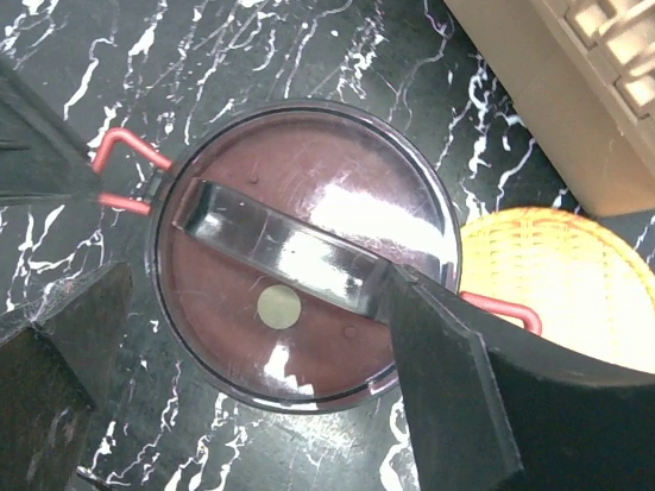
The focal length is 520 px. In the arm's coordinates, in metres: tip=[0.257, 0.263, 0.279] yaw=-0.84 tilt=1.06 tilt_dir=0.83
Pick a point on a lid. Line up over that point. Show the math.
Lid: at (313, 159)
Going straight down, the gripper lands at: (282, 282)
Error right in the image ~ 0.010 m
Error up in the image ~ 0.059 m
Image right, in the arm's axes = (cos(yaw), sin(yaw)) = (cos(-0.84), sin(-0.84)) = (0.667, -0.745)
Image up, in the arm's axes = (-sin(yaw), cos(yaw)) = (0.745, 0.667)
Move = error right * image right + error up * image up = 0.010 * (0.667, -0.745) + 0.059 * (0.745, 0.667) = (0.051, 0.032) m
New position = tip + move = (0.257, 0.263) + (0.051, 0.032) = (0.308, 0.295) m
Length of the move = sqrt(0.051**2 + 0.032**2) = 0.060 m
Lined up to begin with (within 0.02 m)? 0.060 >= 0.02, so no
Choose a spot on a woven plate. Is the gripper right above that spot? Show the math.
Woven plate: at (548, 262)
Going straight down, the gripper lands at: (282, 282)
Error right in the image ~ 0.164 m
Error up in the image ~ 0.021 m
Image right, in the arm's axes = (cos(yaw), sin(yaw)) = (cos(-0.84), sin(-0.84)) = (0.667, -0.745)
Image up, in the arm's axes = (-sin(yaw), cos(yaw)) = (0.745, 0.667)
Move = error right * image right + error up * image up = 0.164 * (0.667, -0.745) + 0.021 * (0.745, 0.667) = (0.125, -0.108) m
New position = tip + move = (0.257, 0.263) + (0.125, -0.108) = (0.382, 0.155) m
Length of the move = sqrt(0.125**2 + (-0.108)**2) = 0.165 m
Lined up (within 0.02 m)? 0.165 >= 0.02, so no
